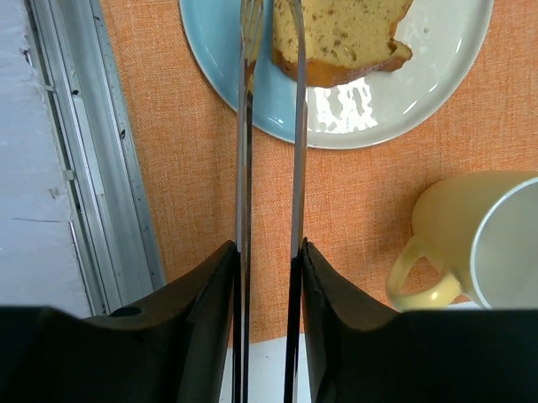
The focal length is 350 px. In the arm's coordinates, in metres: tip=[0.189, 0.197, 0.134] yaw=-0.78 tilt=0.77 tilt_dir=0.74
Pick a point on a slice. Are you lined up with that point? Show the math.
Slice: pixel (351, 43)
Spot straight below the gripper: (268, 214)
Gap right in the picture ≈ 0.052 m
Gap up in the picture ≈ 0.113 m
Picture right, in the arm's axes = (cos(yaw), sin(yaw)) = (cos(-0.78), sin(-0.78)) = (0.711, -0.703)
Picture up, in the arm's axes = (-sin(yaw), cos(yaw)) = (0.703, 0.711)
Move = gap right × picture right + gap up × picture up = 0.052 × (0.711, -0.703) + 0.113 × (0.703, 0.711) = (0.116, 0.044) m
New position = tip + move = (0.189, 0.197) + (0.116, 0.044) = (0.305, 0.241) m
Distance to move = √(0.116² + 0.044²) = 0.124 m
Lined up (within 0.02 m)? 0.124 ≥ 0.02, so no
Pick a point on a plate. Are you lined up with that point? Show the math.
Plate: pixel (367, 112)
Spot straight below the gripper: (268, 214)
Gap right in the picture ≈ 0.070 m
Gap up in the picture ≈ 0.075 m
Picture right, in the arm's axes = (cos(yaw), sin(yaw)) = (cos(-0.78), sin(-0.78)) = (0.711, -0.703)
Picture up, in the arm's axes = (-sin(yaw), cos(yaw)) = (0.703, 0.711)
Move = gap right × picture right + gap up × picture up = 0.070 × (0.711, -0.703) + 0.075 × (0.703, 0.711) = (0.102, 0.004) m
New position = tip + move = (0.189, 0.197) + (0.102, 0.004) = (0.291, 0.201) m
Distance to move = √(0.102² + 0.004²) = 0.102 m
Lined up (within 0.02 m)? 0.102 ≥ 0.02, so no
